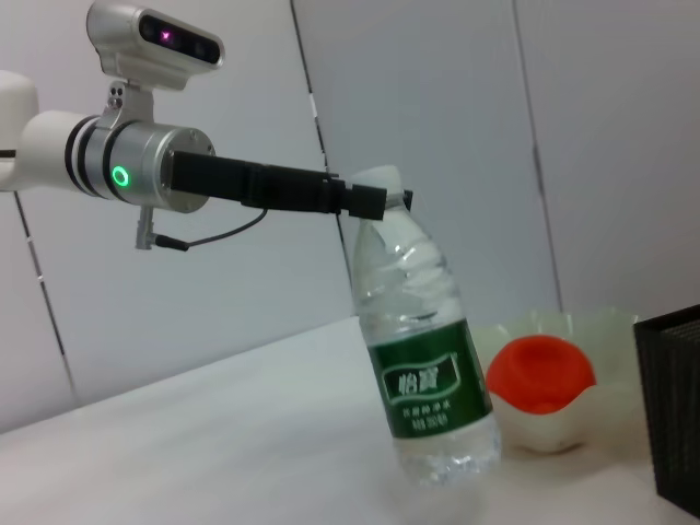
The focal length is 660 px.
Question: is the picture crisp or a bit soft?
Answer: a bit soft and blurry

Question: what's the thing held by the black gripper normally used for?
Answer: it's used for holding and drinking water.

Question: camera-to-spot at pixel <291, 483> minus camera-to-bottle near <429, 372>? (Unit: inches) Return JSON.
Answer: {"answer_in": 6}

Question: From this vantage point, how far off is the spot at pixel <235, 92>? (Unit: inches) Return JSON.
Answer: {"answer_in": 35}

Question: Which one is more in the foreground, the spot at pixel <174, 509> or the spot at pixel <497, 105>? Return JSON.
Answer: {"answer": "spot at pixel <174, 509>"}

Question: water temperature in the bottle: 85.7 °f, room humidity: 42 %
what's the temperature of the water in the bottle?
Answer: 85.7 °f

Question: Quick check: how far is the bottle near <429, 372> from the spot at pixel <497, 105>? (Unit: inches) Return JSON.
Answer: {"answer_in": 15}

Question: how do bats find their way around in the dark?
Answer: most of them use echolocation, making high-pitched sounds and listening for the echoes.

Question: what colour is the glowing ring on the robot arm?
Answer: bright green

